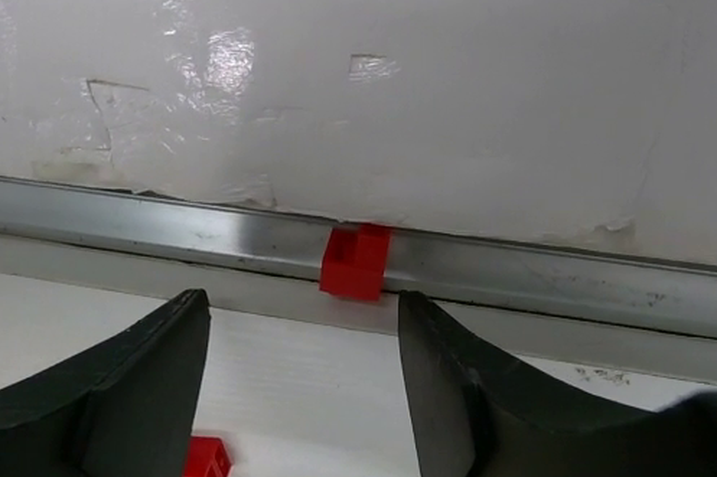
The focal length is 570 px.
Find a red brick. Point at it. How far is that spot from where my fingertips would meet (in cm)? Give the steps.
Where the fingertips would meet: at (299, 303), depth ≈ 14.9 cm
Red brick: at (354, 258), depth ≈ 14.4 cm
Ahead = object depth - fingertip depth = 14.4 - 14.9 = -0.5 cm
Right of the fingertips ≈ 1.4 cm
Down from the fingertips ≈ -1.2 cm
Distance = √(ahead² + right² + down²) = √((-0.5)² + 1.4² + (-1.2)²) = 1.9 cm
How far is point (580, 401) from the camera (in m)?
0.075
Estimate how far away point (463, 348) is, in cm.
10.0
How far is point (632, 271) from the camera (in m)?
0.147
